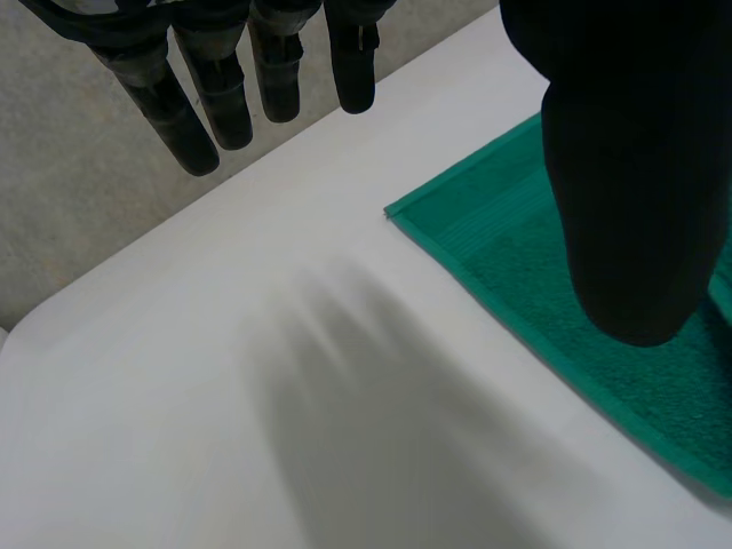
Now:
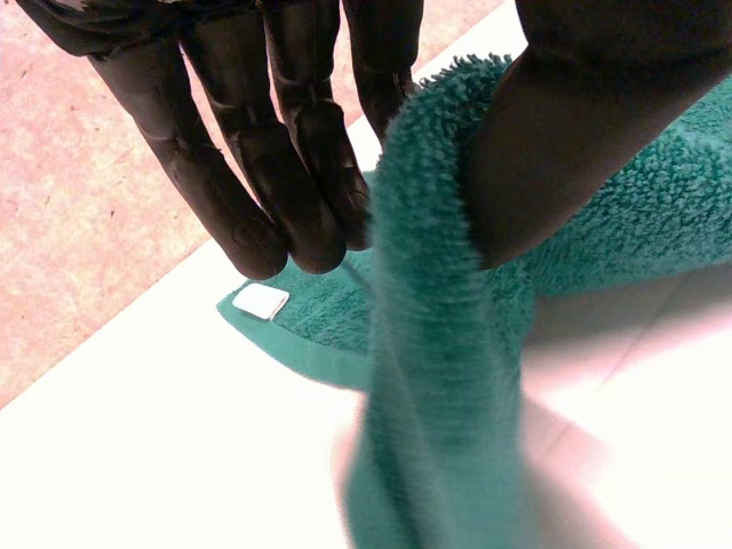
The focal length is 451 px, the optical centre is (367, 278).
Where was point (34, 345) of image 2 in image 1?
[114, 221]
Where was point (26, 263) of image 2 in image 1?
[115, 139]
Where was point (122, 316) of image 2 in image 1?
[198, 204]
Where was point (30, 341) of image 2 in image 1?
[110, 216]
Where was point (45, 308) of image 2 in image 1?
[126, 186]
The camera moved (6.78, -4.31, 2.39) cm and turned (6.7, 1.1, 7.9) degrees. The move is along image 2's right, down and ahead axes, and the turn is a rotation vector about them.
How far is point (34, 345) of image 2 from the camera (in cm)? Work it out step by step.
In image 1: (114, 221)
Lens distortion: small
Without the rotation = (114, 221) rotated by (-6.7, -1.1, -7.9) degrees = (102, 310)
Shift in x = 102 - 34 = 68 px
Pixels from centre = 102 - 367 = -265 px
Depth = (focal length * move right - pixels from centre * move ahead) / shift = (451 * 6.78 - (-265) * 2.39) / 68 = (3057.78 - (-633.35)) / 68 = 3691.13 / 68 = 54.3 cm
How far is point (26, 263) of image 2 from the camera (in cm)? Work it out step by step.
In image 1: (115, 139)
Lens distortion: small
Without the rotation = (115, 139) rotated by (-6.7, -1.1, -7.9) degrees = (97, 229)
Shift in x = 97 - 26 = 71 px
Pixels from centre = 97 - 367 = -270 px
Depth = (focal length * move right - pixels from centre * move ahead) / shift = (451 * 6.78 - (-270) * 2.39) / 71 = (3057.78 - (-645.3)) / 71 = 3703.08 / 71 = 52.2 cm
